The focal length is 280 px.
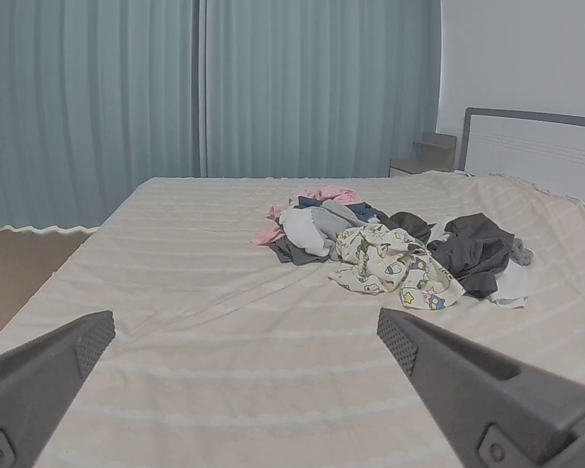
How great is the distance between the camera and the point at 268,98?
1.55 metres

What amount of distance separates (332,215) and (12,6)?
219.9cm

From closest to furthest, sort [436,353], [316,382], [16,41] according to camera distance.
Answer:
[436,353] → [316,382] → [16,41]

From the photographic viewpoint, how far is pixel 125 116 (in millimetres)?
1377

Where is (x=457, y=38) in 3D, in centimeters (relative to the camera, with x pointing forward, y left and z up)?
(154.9, -121.7, 127.6)

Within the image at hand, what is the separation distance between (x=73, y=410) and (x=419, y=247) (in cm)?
68.0

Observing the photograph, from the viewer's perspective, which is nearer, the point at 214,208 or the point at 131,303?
the point at 131,303

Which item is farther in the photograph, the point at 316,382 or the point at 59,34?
the point at 59,34

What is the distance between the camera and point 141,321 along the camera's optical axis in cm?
46.2

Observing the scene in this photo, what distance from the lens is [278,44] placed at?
1.43 metres

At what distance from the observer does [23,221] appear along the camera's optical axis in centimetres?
144.2

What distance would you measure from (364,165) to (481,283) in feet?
4.86

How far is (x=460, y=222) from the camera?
0.68 metres

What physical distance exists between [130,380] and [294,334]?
27.0cm

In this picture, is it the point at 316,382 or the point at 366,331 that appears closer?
the point at 316,382

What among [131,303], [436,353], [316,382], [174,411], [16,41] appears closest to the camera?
[436,353]

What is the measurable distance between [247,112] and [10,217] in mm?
1852

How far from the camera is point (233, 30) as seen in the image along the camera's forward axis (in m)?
1.32

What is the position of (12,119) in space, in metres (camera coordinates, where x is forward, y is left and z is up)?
(1.133, 1.746, 0.638)

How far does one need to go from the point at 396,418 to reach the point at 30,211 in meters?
2.23

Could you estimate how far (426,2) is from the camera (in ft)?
5.08

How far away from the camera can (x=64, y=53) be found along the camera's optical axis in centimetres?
109.1

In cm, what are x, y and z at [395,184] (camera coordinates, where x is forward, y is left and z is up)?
(147.6, -55.7, 24.7)
